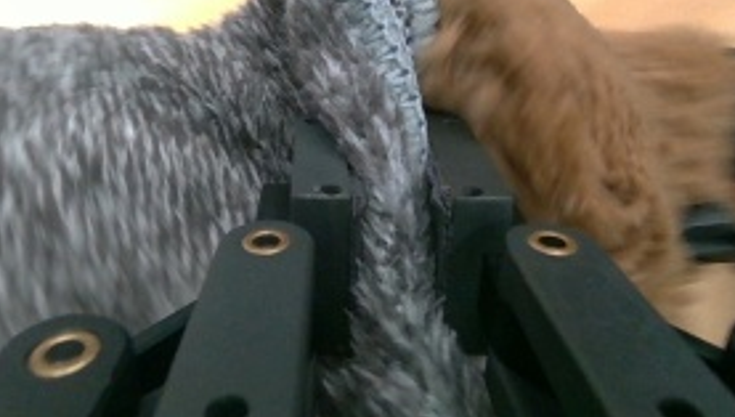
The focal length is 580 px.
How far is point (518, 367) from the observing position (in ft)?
0.258

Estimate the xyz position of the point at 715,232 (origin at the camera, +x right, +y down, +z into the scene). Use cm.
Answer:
(10.5, 0.7, 17.9)

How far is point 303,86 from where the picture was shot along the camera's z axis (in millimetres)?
103

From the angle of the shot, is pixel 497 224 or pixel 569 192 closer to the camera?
pixel 497 224

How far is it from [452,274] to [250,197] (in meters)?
0.042

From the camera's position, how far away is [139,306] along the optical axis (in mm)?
97

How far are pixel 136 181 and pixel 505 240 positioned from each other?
0.064 meters

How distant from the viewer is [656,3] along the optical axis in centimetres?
37.1

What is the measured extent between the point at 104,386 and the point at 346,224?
0.040 m

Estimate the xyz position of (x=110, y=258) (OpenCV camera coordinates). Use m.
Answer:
(-0.044, 0.008, 0.096)

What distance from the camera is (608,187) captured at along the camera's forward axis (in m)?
0.118

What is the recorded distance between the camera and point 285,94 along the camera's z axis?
11.2 cm

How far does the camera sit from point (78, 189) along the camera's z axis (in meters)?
0.097

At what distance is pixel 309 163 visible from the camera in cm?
9.2

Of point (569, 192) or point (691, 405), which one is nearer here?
point (691, 405)

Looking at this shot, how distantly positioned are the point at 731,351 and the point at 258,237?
0.186 ft

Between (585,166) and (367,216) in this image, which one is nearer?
(367,216)

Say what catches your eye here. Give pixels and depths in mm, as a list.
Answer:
- grey knit garment (43,192): 95 mm
